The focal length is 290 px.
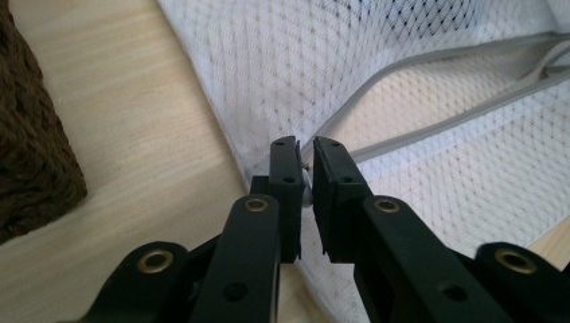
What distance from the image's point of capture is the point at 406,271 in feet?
0.174

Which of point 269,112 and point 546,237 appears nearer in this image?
point 269,112

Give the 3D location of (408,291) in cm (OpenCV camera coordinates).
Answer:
(2.2, 2.3, 5.2)

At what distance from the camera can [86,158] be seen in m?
0.114

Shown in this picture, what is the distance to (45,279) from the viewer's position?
97 millimetres

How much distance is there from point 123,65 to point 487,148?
0.194 m

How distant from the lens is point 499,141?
165 millimetres

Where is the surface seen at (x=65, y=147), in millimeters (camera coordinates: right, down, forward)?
(-79, -5, 104)

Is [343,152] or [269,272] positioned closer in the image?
[269,272]

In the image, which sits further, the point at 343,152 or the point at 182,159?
the point at 182,159

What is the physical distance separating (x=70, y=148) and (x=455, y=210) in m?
0.169

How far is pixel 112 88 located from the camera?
128 mm

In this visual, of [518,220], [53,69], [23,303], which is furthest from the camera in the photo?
[518,220]

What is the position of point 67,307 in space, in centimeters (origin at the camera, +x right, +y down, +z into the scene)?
(-7.2, 4.9, 9.6)

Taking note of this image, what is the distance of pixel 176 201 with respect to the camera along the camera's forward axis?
0.118 meters

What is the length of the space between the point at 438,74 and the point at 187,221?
0.160m

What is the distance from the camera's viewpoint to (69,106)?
0.120m

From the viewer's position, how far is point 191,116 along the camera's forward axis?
134mm

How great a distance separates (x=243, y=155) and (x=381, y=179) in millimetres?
64

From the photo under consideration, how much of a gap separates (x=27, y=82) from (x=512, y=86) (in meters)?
0.250

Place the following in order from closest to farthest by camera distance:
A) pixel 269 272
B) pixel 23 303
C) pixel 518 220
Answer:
1. pixel 269 272
2. pixel 23 303
3. pixel 518 220

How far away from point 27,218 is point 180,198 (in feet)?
0.158

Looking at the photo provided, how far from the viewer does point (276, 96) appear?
0.379ft
